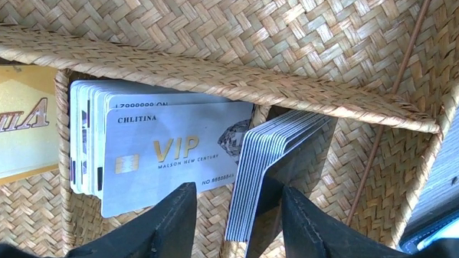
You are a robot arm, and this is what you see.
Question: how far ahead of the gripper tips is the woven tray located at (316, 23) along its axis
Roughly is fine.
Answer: 9 centimeters.

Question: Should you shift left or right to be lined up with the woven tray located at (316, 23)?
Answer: Right.

